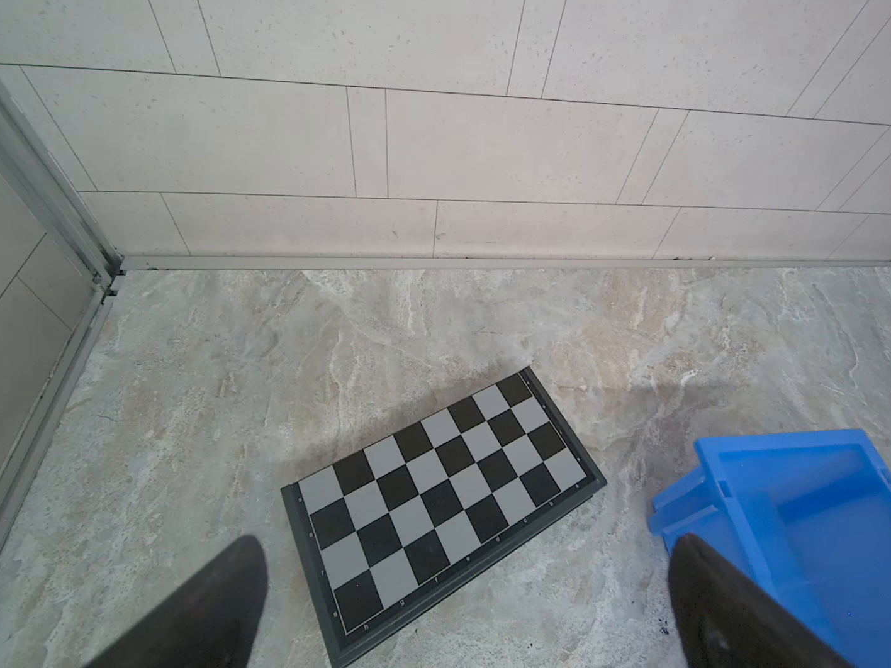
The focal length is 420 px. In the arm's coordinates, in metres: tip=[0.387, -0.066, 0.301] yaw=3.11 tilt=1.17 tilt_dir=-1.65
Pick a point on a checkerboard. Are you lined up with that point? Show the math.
Checkerboard: at (438, 502)
Going straight down, the gripper lands at: (420, 650)
Error right in the image ≈ 0.007 m
Error up in the image ≈ 0.087 m
Image right, in the arm's axes = (cos(yaw), sin(yaw)) = (cos(3.11), sin(3.11)) = (-1.000, 0.032)
Image up, in the arm's axes = (-sin(yaw), cos(yaw)) = (-0.032, -1.000)
Move = error right × image right + error up × image up = 0.007 × (-1.000, 0.032) + 0.087 × (-0.032, -1.000) = (-0.010, -0.087) m
Goal = tip + move = (0.387, -0.066) + (-0.010, -0.087) = (0.377, -0.153) m
Distance to move = √((-0.010)² + (-0.087)²) = 0.088 m
Lined up (within 0.02 m)? 0.088 ≥ 0.02, so no
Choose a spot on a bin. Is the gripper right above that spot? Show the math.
Bin: at (830, 514)
Going straight down, the gripper lands at: (420, 650)
Error right in the image ≈ 0.342 m
Error up in the image ≈ 0.082 m
Image right, in the arm's axes = (cos(yaw), sin(yaw)) = (cos(3.11), sin(3.11)) = (-1.000, 0.032)
Image up, in the arm's axes = (-sin(yaw), cos(yaw)) = (-0.032, -1.000)
Move = error right × image right + error up × image up = 0.342 × (-1.000, 0.032) + 0.082 × (-0.032, -1.000) = (-0.345, -0.071) m
Goal = tip + move = (0.387, -0.066) + (-0.345, -0.071) = (0.042, -0.137) m
Distance to move = √((-0.345)² + (-0.071)²) = 0.352 m
Lined up (within 0.02 m)? 0.352 ≥ 0.02, so no
